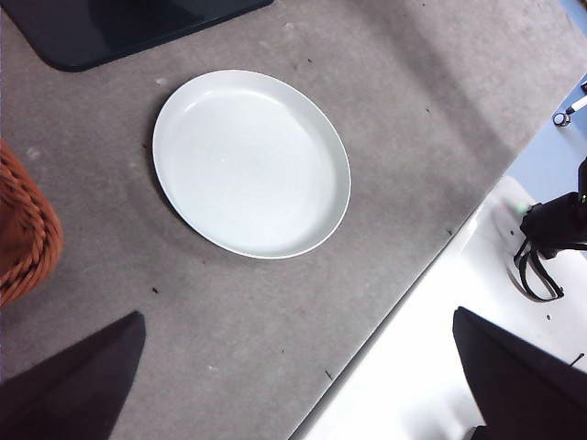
After a quarter turn to the left, which edge would the basket at column 31, row 234 be closer to, the top or bottom?

bottom

Which side of the image centre has room free of the basket at column 31, row 234, right or left?

right

